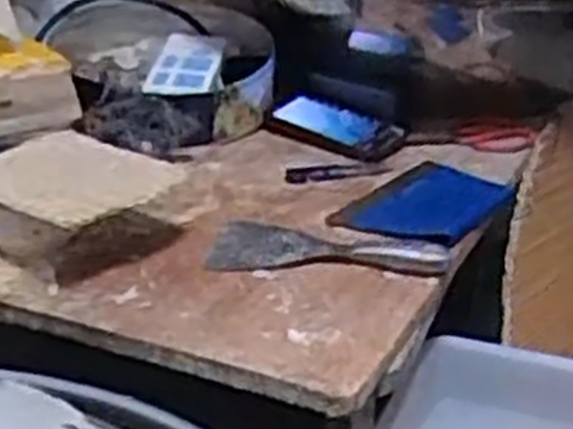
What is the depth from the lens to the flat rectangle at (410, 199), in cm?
107.4
